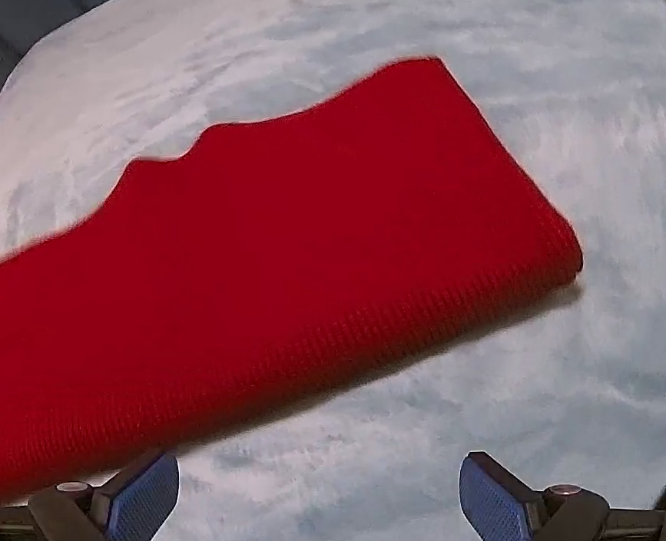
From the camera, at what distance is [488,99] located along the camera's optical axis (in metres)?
0.440

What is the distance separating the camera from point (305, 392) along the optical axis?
0.306 metres

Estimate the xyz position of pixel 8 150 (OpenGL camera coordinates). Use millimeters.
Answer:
(-535, 211, -832)

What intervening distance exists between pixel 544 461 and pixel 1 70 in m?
1.608

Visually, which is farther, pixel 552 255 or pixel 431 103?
pixel 431 103

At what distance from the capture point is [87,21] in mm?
1222

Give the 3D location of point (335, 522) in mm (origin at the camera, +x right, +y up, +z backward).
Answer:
(1, -123, -263)

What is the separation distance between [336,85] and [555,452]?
401 millimetres

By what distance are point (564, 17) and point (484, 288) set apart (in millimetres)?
374

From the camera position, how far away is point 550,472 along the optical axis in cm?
24.6

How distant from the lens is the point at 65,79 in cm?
96.6

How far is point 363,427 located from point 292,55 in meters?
0.475

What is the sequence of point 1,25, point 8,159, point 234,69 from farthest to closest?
1. point 1,25
2. point 8,159
3. point 234,69

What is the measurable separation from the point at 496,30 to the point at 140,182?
14.70 inches

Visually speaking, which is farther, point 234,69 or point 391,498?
point 234,69

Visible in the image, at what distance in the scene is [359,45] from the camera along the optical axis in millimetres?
582

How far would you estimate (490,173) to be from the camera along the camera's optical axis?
1.116 ft

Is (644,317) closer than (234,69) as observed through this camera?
Yes

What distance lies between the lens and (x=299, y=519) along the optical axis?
263 millimetres

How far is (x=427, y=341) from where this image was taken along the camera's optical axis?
300 mm

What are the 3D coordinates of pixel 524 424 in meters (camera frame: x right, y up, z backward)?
(0.095, -0.075, -0.265)

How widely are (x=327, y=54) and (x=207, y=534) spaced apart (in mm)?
492

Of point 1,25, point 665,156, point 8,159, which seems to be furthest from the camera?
point 1,25
